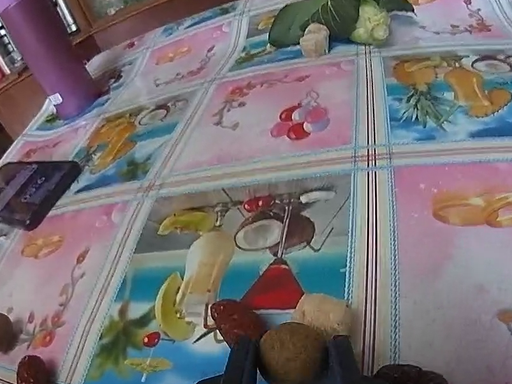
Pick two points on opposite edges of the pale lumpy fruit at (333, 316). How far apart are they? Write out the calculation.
Physical size ≈ 2.2 cm
Edge pixels: (297, 305), (355, 323)
Apparent size = √((355 - 297)² + (323 - 305)²) = 61 px
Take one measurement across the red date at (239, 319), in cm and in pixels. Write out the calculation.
Physical size ≈ 1.9 cm
Edge pixels: (214, 325), (259, 315)
Apparent size = √((259 - 214)² + (325 - 315)²) = 46 px
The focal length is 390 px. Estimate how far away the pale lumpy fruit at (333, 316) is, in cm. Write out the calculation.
Distance from the camera = focal length · physical size / apparent size = 390 · 2.2 / 61 = 14.1 cm
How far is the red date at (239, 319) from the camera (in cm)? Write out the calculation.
Distance from the camera = focal length · physical size / apparent size = 390 · 1.9 / 46 = 16.1 cm
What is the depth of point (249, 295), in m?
0.17
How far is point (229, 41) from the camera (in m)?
0.40
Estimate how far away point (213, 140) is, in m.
0.27
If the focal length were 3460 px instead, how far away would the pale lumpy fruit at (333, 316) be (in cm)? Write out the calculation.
Distance from the camera = focal length · physical size / apparent size = 3460 · 2.2 / 61 = 124.8 cm
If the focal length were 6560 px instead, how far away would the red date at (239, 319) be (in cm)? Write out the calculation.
Distance from the camera = focal length · physical size / apparent size = 6560 · 1.9 / 46 = 271.0 cm
